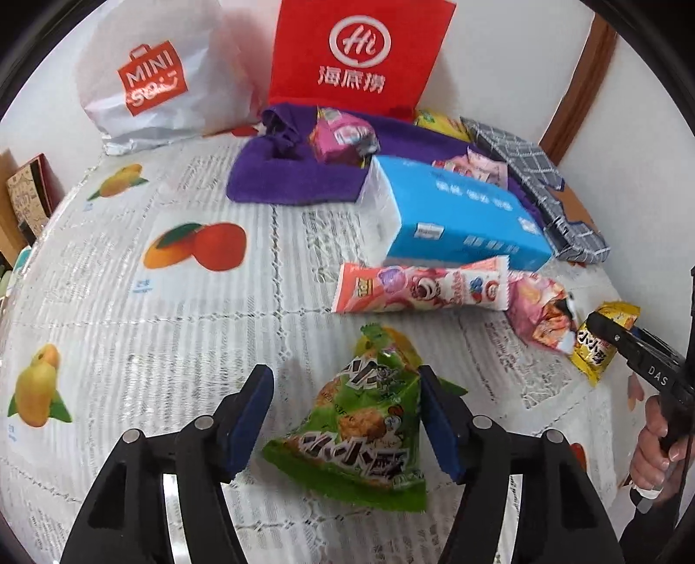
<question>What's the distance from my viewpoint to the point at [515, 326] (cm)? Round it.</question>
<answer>18</answer>
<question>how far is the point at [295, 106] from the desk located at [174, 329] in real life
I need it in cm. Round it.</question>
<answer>34</answer>
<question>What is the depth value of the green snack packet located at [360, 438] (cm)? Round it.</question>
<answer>9</answer>
